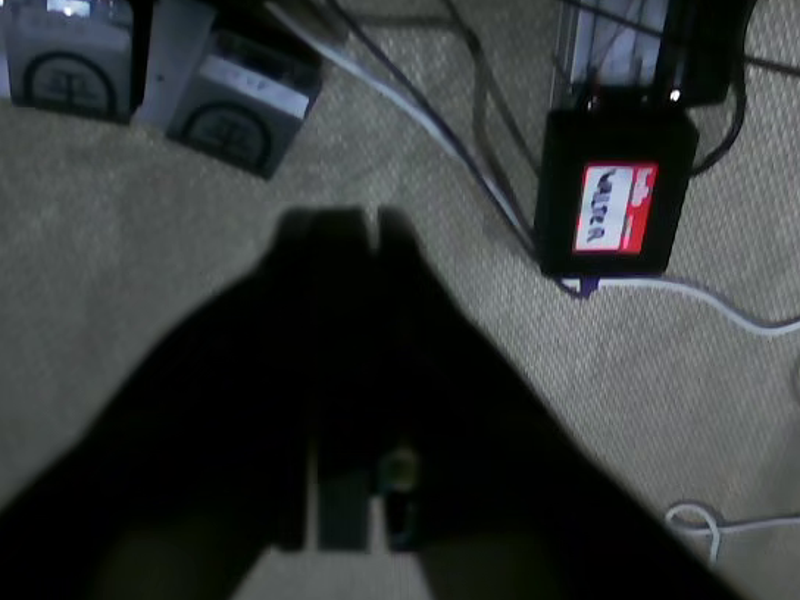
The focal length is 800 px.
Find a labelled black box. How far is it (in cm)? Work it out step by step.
Location: (613, 196)
Edge pixels: (538, 193), (684, 193)
Apparent span = 684 - 538 = 146 px
Actual span ≈ 10.2 cm
Depth = focal length · actual span / apparent span = 800 · 10.2 / 146 = 55.9 cm
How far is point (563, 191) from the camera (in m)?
0.581
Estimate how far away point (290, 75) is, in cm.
58.4
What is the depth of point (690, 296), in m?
0.763
